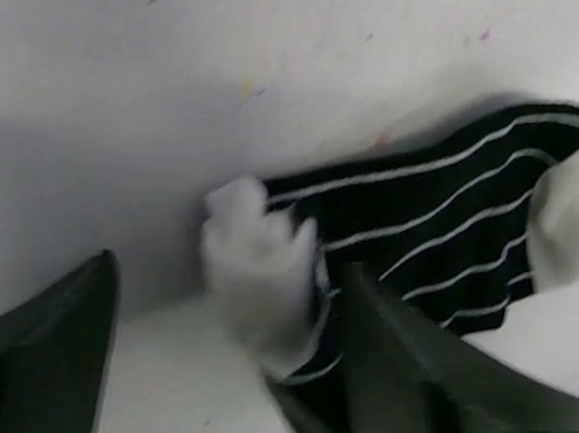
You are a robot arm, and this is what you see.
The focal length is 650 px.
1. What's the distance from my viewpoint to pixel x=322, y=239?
Roughly 174 mm.
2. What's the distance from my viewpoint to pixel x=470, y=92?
Roughly 190 mm.
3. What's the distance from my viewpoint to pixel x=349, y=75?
Roughly 164 mm.
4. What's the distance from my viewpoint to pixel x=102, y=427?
Roughly 175 mm.
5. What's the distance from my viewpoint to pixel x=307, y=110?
Roughly 162 mm.
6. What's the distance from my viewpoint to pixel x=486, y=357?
Roughly 94 mm.
